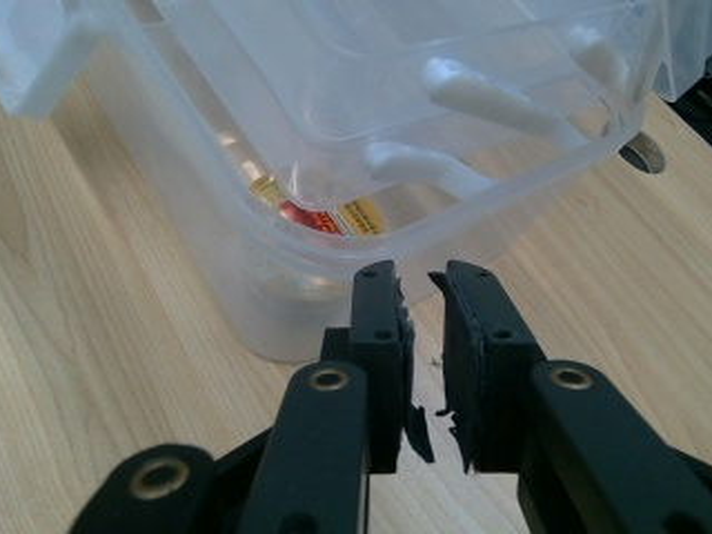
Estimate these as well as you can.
For my depth test, please say which of the spot at pixel (x=664, y=265) and the spot at pixel (x=679, y=181) is the farther object. Use a full sentence. -> Comparing the spot at pixel (x=679, y=181) and the spot at pixel (x=664, y=265), the more distant object is the spot at pixel (x=679, y=181).
Distance of the spot at pixel (x=225, y=479) from the lens (centimeters)? Use a full sentence. -> Relative to the camera, the spot at pixel (x=225, y=479) sits at a depth of 6 centimeters.
Estimate the camera's range to the spot at pixel (x=710, y=99). Give it in centimeters. Use a full sentence. -> Looking through the camera, the spot at pixel (x=710, y=99) is about 170 centimeters away.
The spot at pixel (x=58, y=43) to the spot at pixel (x=225, y=479), how far (centimeters)? Reply in plain English. -> Straight-line distance, the spot at pixel (x=58, y=43) to the spot at pixel (x=225, y=479): 17 centimeters.
Which sits closer to the camera, the spot at pixel (x=58, y=43) or the spot at pixel (x=708, y=372), in this frame? Use a full sentence. -> The nearer to the camera, of the spot at pixel (x=58, y=43) and the spot at pixel (x=708, y=372), is the spot at pixel (x=58, y=43).
For this image, determine the depth of the spot at pixel (x=564, y=265). Give it in centimeters. Use a full sentence. -> Judging by eye, the spot at pixel (x=564, y=265) is 28 centimeters from the camera.
